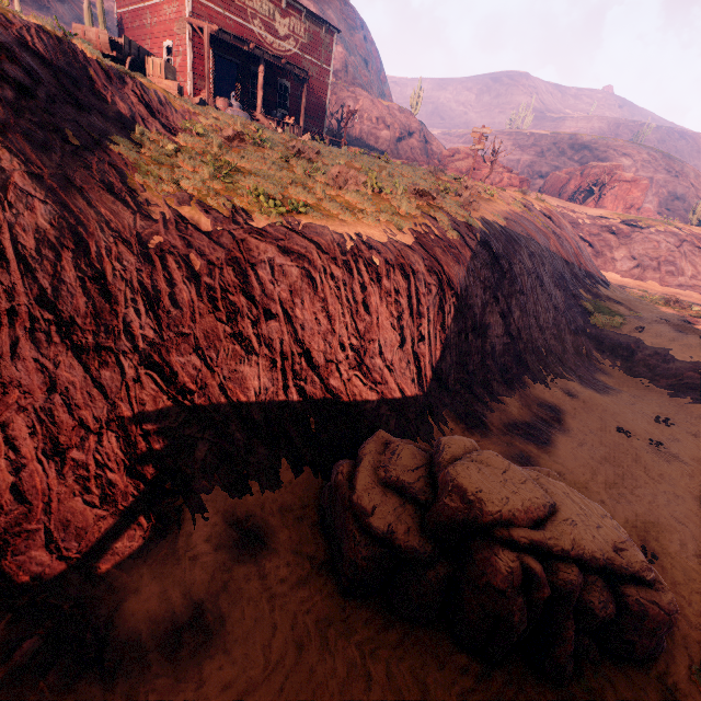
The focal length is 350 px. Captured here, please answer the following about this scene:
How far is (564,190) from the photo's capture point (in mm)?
44406

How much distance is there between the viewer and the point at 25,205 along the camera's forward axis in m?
5.52

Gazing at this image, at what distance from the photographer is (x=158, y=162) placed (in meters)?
8.79

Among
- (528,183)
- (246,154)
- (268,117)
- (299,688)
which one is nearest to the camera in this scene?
(299,688)

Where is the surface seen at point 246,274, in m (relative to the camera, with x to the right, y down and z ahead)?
(-2.21, -1.63, 7.49)

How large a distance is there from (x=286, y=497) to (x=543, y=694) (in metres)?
4.69

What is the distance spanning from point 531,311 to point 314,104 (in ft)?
66.8

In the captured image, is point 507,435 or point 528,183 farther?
point 528,183

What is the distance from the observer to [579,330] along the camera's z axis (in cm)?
1645

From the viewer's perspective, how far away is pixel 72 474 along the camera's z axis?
5.39 metres

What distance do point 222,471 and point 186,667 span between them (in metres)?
2.78

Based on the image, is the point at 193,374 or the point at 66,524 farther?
the point at 193,374

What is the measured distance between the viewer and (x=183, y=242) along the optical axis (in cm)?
727

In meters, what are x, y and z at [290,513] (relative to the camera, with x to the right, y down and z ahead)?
(-1.11, 3.03, 6.54)

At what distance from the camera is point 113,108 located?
9.73 meters

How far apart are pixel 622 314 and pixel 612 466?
12.0 meters

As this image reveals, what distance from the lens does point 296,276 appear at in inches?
312

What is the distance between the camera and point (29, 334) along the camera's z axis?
17.6ft

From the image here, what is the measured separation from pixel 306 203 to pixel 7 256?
22.0ft

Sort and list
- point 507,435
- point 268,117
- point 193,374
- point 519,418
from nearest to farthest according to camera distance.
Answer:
1. point 193,374
2. point 507,435
3. point 519,418
4. point 268,117

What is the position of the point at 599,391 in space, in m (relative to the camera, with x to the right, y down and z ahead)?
(9.84, 1.62, 13.84)

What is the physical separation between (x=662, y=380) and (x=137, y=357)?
19.3m

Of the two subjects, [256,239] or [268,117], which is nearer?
[256,239]
